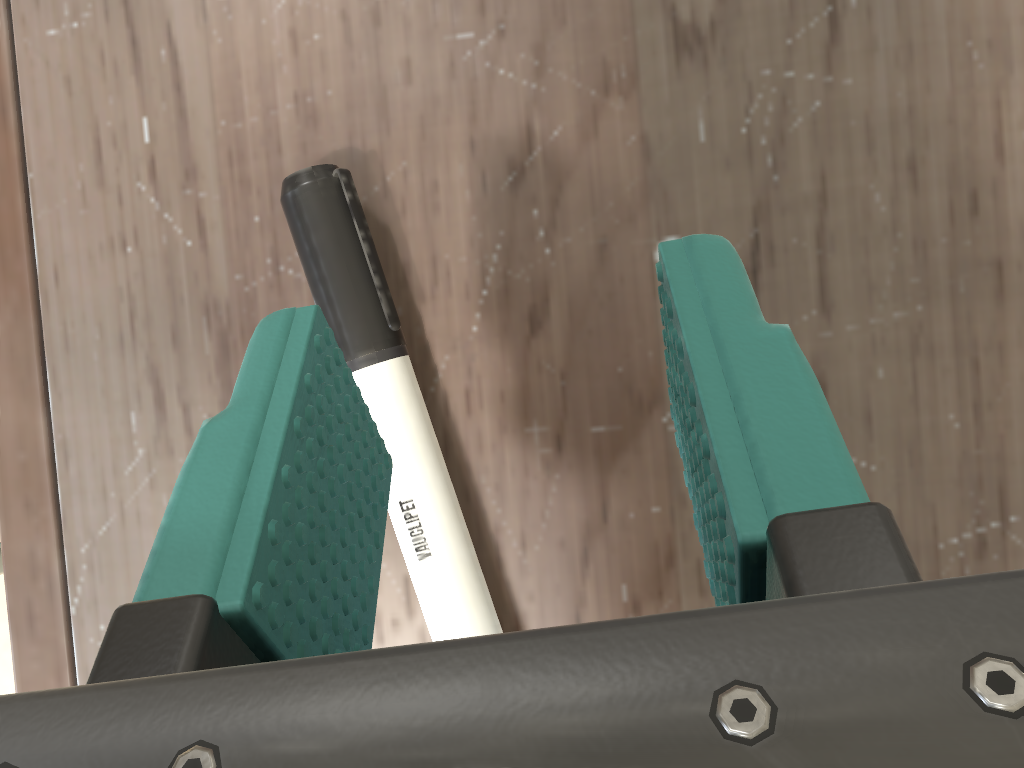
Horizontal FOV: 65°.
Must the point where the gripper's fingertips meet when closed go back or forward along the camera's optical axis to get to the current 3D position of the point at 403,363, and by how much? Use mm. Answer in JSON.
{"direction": "forward", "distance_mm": 63}

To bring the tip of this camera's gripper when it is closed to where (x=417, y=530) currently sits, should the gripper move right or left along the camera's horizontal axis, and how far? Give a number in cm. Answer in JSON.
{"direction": "left", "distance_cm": 2.2}

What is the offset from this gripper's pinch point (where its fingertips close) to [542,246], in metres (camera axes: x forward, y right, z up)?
(0.071, 0.008, 0.031)

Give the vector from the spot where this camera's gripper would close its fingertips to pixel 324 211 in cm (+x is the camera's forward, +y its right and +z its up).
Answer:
(5.8, -4.4, 3.7)

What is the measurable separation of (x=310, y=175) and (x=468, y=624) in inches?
4.42

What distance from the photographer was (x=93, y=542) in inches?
8.54

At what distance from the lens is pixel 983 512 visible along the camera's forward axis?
0.19 m

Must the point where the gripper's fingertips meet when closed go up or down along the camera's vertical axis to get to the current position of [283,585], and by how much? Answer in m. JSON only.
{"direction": "down", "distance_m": 0.027}

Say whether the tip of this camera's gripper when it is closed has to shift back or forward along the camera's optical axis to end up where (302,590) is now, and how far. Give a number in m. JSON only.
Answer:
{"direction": "back", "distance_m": 0.032}

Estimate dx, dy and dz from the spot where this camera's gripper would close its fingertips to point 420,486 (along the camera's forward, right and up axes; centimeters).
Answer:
(5.9, -2.1, -2.7)

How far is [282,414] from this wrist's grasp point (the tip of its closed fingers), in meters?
0.04

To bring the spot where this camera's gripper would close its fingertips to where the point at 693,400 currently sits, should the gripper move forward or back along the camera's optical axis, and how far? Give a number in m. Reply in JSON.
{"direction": "back", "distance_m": 0.035}

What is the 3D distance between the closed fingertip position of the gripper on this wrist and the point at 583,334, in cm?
7.4

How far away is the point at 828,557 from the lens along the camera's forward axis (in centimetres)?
7.2

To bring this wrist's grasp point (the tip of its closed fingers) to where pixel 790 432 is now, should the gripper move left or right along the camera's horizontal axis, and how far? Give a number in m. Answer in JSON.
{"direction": "right", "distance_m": 0.030}

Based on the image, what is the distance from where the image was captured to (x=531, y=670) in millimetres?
65

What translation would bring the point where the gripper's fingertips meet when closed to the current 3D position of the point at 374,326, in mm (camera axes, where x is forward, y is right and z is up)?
(59, -32, 10)

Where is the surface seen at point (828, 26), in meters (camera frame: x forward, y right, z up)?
(0.194, 0.076, 0.086)
